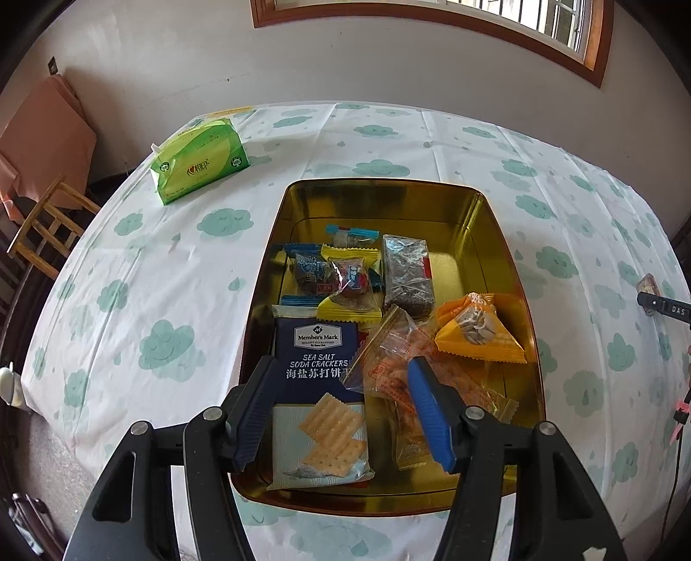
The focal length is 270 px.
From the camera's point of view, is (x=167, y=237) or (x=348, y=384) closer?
(x=348, y=384)

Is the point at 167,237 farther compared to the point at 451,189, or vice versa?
the point at 167,237

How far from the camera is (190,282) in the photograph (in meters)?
0.226

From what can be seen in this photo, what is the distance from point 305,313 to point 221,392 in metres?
0.089

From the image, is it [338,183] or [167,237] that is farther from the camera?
[167,237]

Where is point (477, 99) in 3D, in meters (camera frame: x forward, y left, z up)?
(0.798, -0.566, 0.823)

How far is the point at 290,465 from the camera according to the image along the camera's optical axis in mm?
121

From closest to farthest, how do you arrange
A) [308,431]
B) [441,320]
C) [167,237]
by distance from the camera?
[308,431] → [441,320] → [167,237]

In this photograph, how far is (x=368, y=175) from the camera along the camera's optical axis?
29.3 cm

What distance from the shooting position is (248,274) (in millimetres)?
227

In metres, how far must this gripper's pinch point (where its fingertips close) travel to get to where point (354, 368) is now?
0.015

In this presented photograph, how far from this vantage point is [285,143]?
1.146 ft

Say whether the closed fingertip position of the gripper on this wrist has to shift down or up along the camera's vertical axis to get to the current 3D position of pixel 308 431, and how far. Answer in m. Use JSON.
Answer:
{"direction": "down", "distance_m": 0.042}

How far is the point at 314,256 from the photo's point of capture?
0.207 m

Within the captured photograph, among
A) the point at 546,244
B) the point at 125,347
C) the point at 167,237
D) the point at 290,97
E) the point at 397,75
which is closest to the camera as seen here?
the point at 125,347

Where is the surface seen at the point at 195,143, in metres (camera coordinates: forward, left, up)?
(0.268, 0.194, 0.195)

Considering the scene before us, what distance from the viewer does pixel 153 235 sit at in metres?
0.264

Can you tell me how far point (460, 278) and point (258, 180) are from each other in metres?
0.259

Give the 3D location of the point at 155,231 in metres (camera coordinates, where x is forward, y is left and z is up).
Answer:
(0.266, 0.236, 0.077)

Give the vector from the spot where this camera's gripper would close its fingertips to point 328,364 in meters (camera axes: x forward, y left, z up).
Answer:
(0.024, 0.009, -0.007)

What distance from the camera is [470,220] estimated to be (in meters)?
0.229

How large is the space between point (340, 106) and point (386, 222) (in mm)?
349

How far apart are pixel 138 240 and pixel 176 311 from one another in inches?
5.87

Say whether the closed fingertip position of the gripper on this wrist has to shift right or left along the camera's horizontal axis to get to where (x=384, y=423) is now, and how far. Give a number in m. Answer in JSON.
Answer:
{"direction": "right", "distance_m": 0.028}

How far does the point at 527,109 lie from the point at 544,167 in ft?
2.785

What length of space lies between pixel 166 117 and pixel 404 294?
1.702m

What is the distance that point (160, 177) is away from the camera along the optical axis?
0.265 meters
